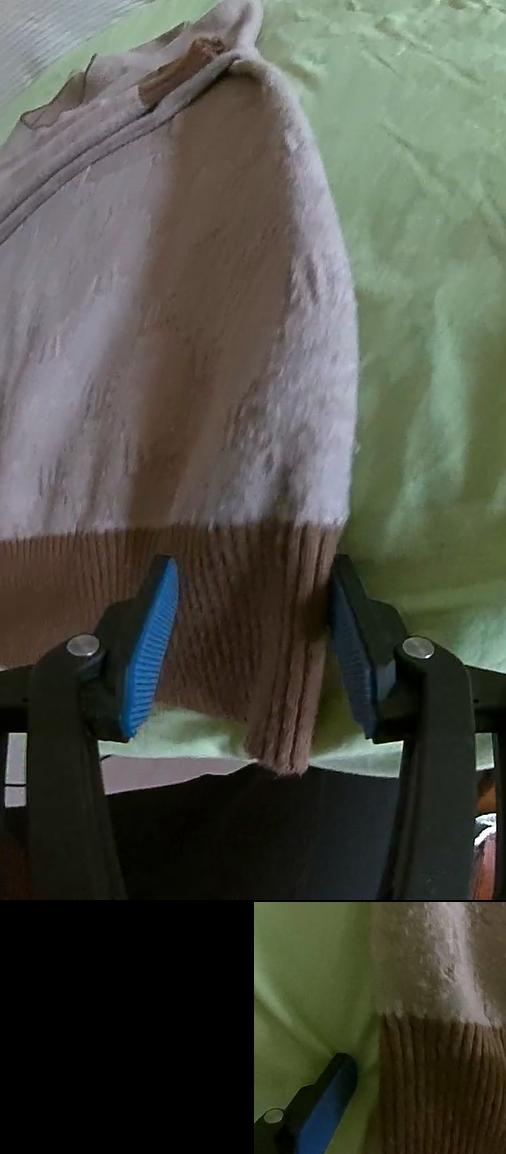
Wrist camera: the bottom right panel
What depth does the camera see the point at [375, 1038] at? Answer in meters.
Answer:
0.12m
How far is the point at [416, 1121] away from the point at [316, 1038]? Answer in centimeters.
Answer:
5cm
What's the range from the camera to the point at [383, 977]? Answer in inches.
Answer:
4in
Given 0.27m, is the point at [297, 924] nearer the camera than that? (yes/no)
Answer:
yes
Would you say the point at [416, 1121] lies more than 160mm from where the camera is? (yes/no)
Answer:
no
